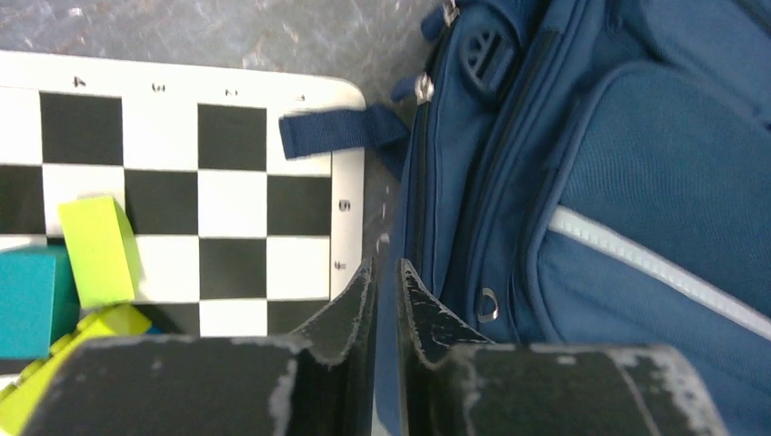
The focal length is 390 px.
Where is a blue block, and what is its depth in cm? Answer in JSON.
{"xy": [38, 294], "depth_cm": 18.3}
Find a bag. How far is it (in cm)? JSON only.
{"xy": [582, 233], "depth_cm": 16.2}
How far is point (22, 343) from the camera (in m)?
0.183
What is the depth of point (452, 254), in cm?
17.1
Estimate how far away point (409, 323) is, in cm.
8.5
